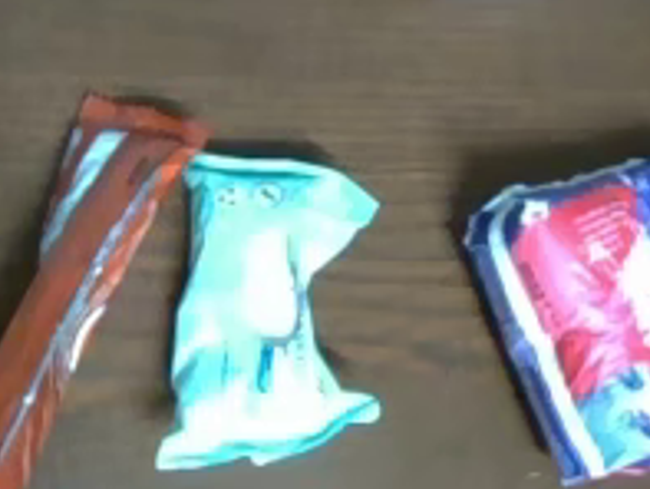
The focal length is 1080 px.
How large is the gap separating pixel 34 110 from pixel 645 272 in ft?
0.851

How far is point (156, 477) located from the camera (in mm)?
432

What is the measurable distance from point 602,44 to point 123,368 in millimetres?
290

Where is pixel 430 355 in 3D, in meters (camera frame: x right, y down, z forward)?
(0.048, 0.048, 0.479)

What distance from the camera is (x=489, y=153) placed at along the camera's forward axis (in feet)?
1.673

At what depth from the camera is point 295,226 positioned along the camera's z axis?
429mm

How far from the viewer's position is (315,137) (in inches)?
18.98

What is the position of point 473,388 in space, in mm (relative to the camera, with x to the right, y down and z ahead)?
(68, 64, 483)

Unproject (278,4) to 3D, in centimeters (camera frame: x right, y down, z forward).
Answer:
(-2.0, -10.9, 48.9)

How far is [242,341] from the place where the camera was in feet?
1.363

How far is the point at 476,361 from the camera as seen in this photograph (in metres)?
0.486

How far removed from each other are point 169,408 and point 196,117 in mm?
120

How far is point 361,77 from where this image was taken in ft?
1.627

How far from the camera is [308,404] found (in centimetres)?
41.4

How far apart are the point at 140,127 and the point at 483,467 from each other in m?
0.206

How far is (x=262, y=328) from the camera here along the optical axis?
41.6cm
